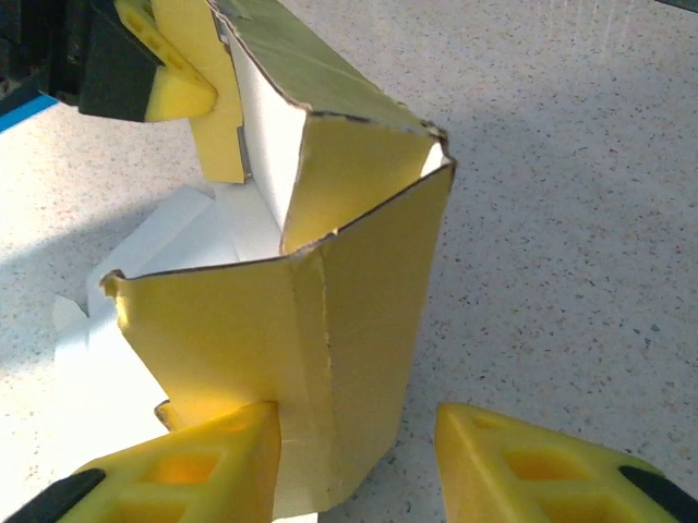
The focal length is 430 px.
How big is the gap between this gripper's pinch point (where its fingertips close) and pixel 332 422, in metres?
0.02

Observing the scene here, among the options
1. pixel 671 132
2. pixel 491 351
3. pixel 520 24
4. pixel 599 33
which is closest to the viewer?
pixel 491 351

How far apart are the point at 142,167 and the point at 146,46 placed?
223mm

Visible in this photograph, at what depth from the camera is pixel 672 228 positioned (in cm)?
25.0

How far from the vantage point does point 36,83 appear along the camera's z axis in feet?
0.74

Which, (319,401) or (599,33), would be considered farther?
(599,33)

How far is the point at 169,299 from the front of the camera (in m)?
0.07

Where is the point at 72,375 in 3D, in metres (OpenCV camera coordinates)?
(-0.191, 0.075, 0.291)

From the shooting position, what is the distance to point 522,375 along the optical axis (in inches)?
8.77

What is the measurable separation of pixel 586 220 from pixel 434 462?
174mm

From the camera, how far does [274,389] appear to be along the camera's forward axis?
0.09m

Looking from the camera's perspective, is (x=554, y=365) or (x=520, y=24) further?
(x=520, y=24)

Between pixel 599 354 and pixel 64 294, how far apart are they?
0.38m

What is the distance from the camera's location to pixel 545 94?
33.9 centimetres

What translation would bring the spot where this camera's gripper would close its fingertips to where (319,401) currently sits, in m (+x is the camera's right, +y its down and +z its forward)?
(-0.009, -0.003, 0.005)

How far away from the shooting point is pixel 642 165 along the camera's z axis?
0.915ft

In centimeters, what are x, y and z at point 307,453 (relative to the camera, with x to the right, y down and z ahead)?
(-1.1, 4.9, 11.1)

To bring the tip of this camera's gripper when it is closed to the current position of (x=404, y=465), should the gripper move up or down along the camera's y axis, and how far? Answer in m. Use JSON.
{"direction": "down", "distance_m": 0.065}

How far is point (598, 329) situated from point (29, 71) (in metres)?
0.32

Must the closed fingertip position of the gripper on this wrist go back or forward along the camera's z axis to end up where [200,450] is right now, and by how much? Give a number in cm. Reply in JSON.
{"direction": "back", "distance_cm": 2.2}

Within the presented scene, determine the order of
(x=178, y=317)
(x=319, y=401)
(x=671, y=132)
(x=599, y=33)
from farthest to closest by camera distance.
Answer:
1. (x=599, y=33)
2. (x=671, y=132)
3. (x=319, y=401)
4. (x=178, y=317)

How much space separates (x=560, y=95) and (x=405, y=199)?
318mm

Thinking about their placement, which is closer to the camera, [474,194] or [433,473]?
[433,473]

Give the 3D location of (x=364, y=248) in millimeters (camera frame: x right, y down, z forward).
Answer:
(3, -3, 82)

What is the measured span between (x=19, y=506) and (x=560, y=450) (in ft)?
1.01

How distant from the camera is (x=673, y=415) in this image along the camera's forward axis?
19.7 centimetres

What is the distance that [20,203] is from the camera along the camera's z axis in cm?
42.7
